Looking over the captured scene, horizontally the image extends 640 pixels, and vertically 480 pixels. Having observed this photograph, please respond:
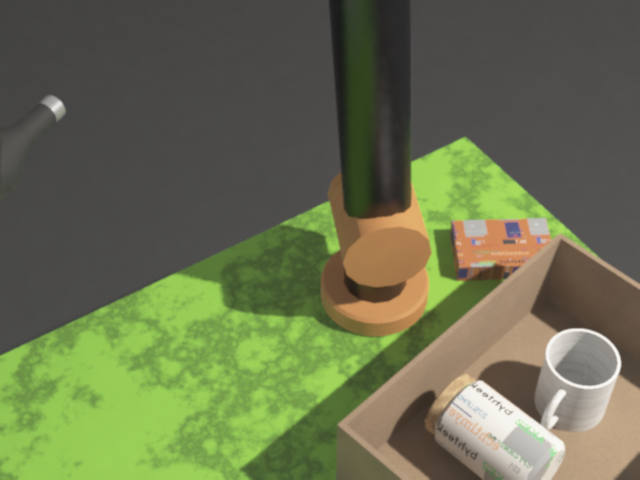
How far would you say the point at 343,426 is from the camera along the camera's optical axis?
1.166 metres

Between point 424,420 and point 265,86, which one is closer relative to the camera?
point 424,420

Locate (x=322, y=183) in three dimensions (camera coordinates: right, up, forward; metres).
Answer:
(0.006, 0.139, 2.642)

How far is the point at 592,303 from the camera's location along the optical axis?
1.374 metres

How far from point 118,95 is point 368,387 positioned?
172.9 cm

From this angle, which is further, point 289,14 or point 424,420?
point 289,14

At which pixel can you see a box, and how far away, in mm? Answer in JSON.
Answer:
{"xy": [495, 246], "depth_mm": 1463}

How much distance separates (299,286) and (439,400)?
30.0 cm

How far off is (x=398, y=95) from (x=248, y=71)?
183.8 centimetres

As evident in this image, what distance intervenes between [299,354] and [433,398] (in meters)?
0.180

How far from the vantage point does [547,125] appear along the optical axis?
278.6 centimetres

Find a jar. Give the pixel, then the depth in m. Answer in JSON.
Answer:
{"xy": [492, 433], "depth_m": 1.198}

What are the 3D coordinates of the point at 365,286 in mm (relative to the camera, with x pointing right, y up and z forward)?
(58, -59, 1370)

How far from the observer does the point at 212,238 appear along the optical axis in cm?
251.9

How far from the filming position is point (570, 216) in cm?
256.8

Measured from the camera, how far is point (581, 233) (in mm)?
2531

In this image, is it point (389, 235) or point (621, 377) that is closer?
point (389, 235)

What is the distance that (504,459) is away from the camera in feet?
3.889

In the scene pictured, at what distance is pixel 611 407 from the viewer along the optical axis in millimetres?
1321
